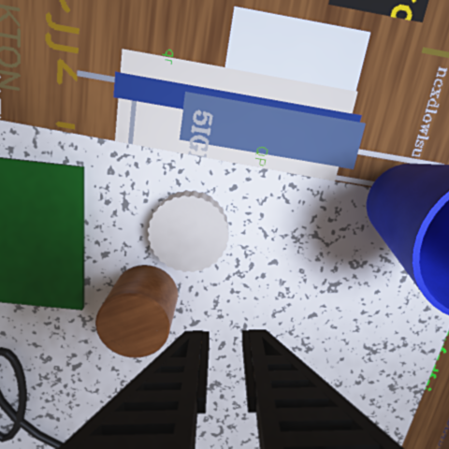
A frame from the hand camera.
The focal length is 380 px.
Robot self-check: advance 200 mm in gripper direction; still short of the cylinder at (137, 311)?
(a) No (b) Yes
(a) No
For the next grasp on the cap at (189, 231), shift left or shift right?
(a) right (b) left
(b) left
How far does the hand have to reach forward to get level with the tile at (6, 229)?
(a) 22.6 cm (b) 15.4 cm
(b) 15.4 cm
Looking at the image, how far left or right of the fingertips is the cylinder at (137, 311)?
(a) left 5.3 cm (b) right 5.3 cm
(a) left 5.3 cm
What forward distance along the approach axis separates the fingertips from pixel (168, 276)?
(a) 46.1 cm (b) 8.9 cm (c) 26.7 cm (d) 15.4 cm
(d) 15.4 cm
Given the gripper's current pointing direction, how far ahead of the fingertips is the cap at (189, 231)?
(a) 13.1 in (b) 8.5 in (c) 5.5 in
(c) 5.5 in
